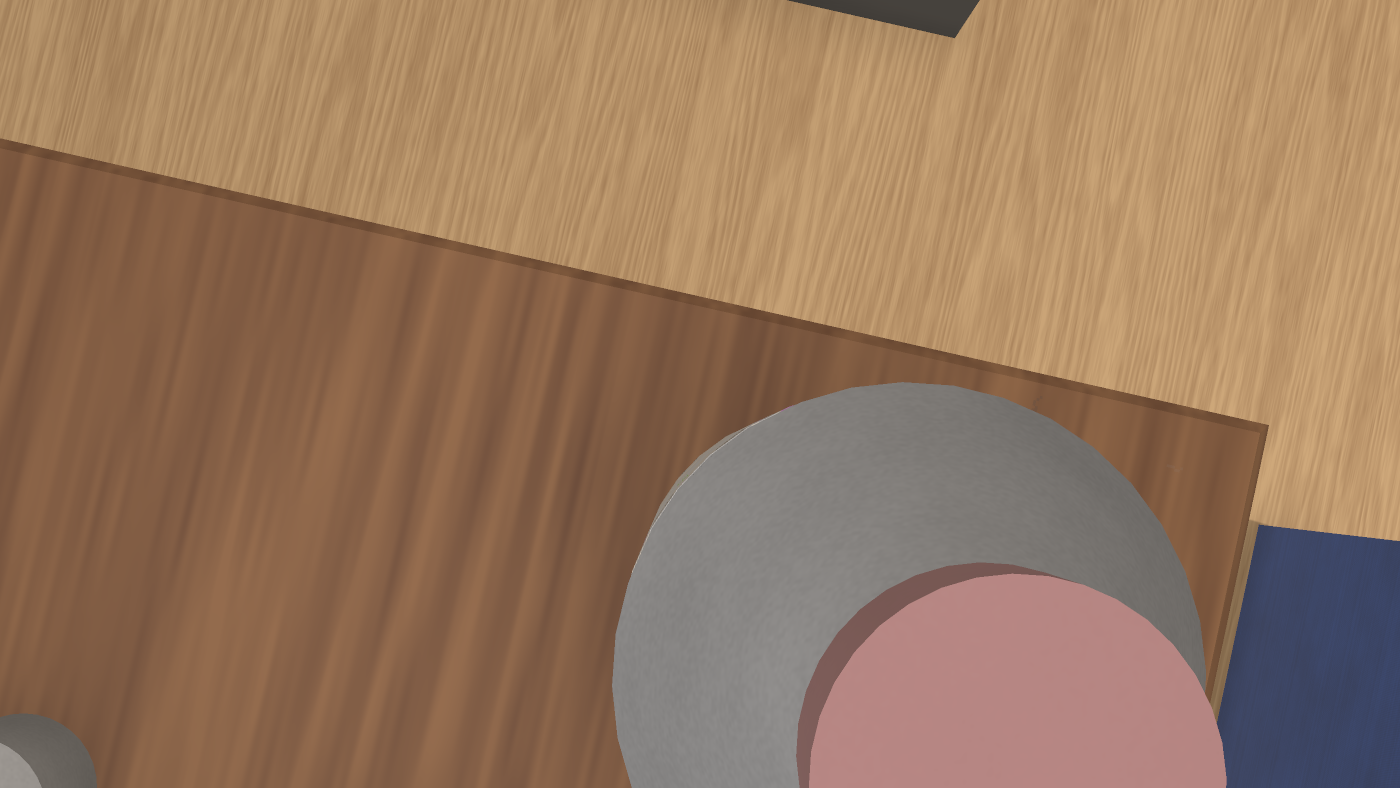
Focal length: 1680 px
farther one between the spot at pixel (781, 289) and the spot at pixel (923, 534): The spot at pixel (781, 289).
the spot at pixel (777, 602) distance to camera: 151 millimetres.
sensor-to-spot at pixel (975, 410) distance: 173 millimetres.
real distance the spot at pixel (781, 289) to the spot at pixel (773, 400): 783 millimetres.
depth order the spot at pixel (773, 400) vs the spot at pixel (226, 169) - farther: The spot at pixel (226, 169).
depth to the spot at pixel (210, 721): 304 millimetres.
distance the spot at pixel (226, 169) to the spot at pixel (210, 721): 836 millimetres.
